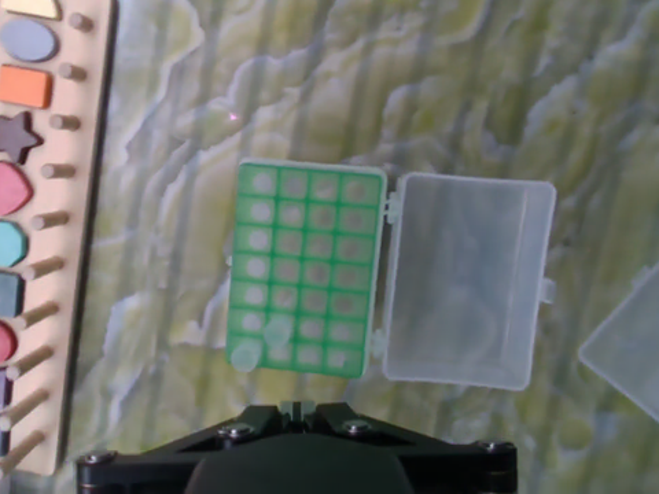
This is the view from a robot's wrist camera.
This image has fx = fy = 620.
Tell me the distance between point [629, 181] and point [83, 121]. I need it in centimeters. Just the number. 42.0
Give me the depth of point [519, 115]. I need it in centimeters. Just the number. 46.9
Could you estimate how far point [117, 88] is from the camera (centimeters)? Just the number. 48.5
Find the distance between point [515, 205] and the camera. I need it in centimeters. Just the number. 48.0
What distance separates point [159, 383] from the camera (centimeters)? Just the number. 52.0
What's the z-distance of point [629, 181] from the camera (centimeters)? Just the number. 47.2
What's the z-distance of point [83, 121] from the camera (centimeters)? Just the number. 48.2
